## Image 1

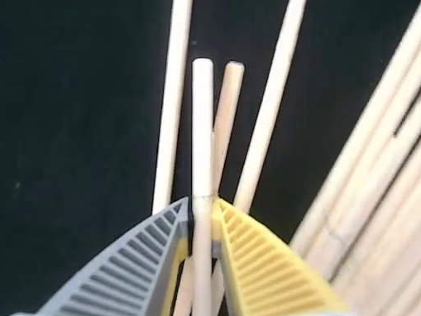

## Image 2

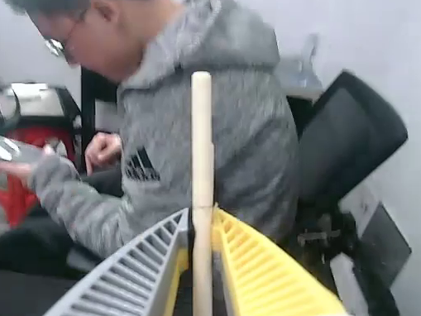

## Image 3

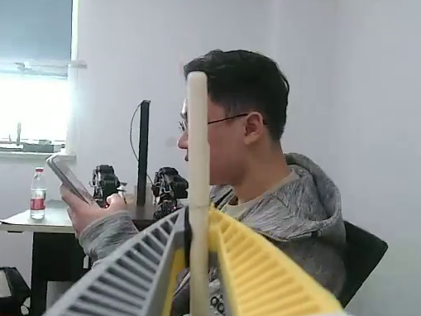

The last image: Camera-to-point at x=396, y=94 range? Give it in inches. ~51.5in
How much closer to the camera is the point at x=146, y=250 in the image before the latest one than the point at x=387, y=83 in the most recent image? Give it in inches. 49.5in
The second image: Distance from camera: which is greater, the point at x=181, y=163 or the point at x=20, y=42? the point at x=20, y=42
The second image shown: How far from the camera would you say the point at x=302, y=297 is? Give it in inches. ~3.5in
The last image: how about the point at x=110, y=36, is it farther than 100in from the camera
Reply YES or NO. NO
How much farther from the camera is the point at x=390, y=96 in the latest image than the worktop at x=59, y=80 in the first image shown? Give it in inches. 47.6in
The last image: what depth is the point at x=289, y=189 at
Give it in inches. ~23.4in
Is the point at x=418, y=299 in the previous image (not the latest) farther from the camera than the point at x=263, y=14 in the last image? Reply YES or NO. NO
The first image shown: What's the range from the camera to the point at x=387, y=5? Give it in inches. ~4.7in
